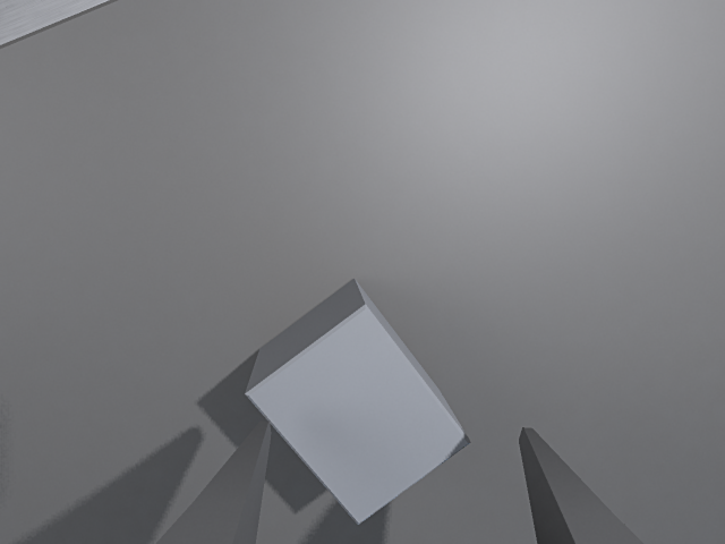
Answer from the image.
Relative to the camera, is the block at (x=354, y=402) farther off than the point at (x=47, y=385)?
No.
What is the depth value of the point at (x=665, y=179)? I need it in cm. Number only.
20.6
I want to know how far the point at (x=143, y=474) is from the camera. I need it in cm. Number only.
20.6
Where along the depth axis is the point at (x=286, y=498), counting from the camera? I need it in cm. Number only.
21.4
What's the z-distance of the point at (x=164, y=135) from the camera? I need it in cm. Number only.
18.5
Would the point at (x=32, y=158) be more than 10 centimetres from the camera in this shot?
Yes.
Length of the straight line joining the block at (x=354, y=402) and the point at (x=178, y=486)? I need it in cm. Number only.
10.0
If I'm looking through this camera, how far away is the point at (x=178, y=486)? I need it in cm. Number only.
20.9
